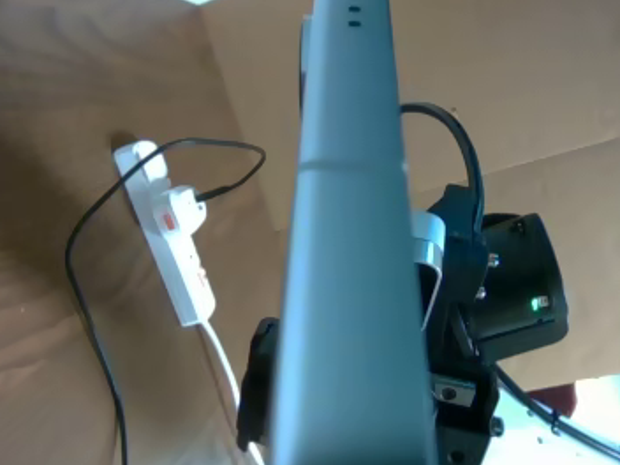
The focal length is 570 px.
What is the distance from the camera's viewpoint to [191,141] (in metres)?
0.798

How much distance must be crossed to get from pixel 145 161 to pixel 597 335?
800 millimetres

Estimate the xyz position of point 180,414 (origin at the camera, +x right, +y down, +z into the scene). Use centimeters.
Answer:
(-13.3, 18.9, 59.2)

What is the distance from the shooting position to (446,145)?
0.942m

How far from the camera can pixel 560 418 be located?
1.205ft

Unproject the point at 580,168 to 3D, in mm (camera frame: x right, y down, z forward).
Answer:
(439, -104, 907)

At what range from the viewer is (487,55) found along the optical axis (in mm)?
900

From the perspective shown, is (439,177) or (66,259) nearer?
(66,259)

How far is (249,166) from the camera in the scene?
1016 mm

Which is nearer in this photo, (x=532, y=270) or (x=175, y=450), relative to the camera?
(x=532, y=270)

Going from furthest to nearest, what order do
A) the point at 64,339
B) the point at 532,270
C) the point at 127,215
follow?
the point at 127,215 > the point at 64,339 > the point at 532,270

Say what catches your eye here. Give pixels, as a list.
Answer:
- phone (340, 272)

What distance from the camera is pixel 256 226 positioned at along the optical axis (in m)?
0.972

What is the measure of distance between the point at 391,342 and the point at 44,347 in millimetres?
433

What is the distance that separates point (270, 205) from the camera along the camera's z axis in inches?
41.40

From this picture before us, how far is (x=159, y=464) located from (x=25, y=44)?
39.8cm

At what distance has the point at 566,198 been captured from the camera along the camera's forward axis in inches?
36.35

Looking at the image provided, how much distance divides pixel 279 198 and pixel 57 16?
524mm
